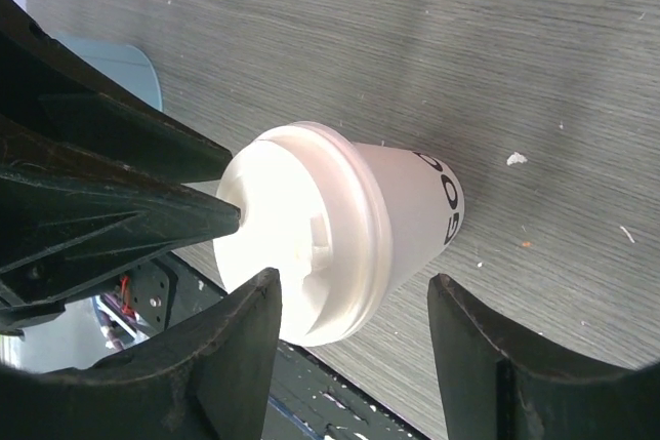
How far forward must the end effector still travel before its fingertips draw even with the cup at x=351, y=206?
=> Around 2.4 centimeters
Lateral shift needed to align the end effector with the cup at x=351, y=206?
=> Left: 0.1 centimeters
